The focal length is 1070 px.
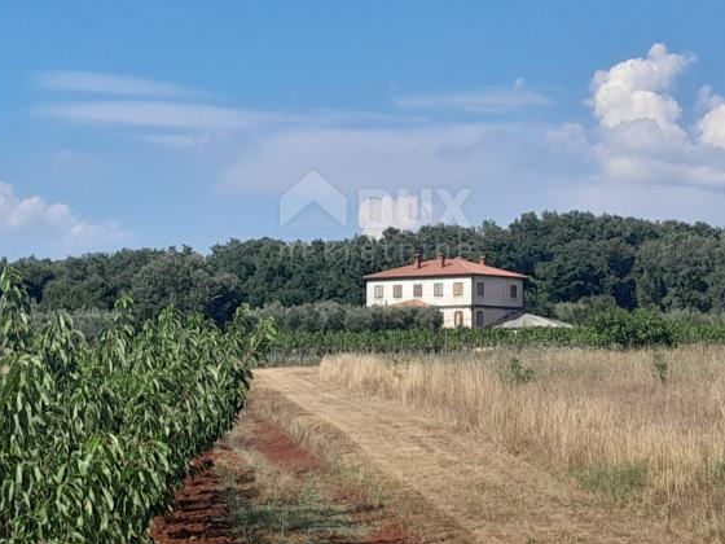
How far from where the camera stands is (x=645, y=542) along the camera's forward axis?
1040 cm

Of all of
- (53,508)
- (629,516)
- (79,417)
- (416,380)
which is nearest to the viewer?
(53,508)

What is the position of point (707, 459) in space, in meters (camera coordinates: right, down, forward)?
(3.94, 2.13, 12.30)

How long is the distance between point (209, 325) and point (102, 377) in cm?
399

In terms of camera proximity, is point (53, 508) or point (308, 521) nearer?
point (53, 508)

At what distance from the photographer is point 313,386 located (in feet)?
113

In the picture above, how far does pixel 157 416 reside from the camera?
8.16 metres

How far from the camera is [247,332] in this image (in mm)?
12446

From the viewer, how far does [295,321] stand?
6423cm

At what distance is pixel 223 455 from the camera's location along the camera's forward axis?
61.4 feet

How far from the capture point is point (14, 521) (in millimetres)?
4743

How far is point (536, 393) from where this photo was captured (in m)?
20.9

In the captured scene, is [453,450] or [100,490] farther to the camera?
[453,450]

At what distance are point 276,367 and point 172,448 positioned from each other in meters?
41.7

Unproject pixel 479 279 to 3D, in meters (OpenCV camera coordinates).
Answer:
(8.65, 0.52, 79.03)

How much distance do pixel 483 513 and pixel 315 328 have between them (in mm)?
51917

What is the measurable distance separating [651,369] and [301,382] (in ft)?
47.5

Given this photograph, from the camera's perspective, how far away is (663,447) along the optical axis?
1285 centimetres

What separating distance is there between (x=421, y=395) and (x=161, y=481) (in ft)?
61.7

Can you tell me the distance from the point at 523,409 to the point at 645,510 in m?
6.57

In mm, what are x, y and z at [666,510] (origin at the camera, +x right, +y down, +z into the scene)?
(3174, 2493, 11293)

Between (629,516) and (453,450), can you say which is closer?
(629,516)

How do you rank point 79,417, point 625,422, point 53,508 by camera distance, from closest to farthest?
point 53,508 → point 79,417 → point 625,422
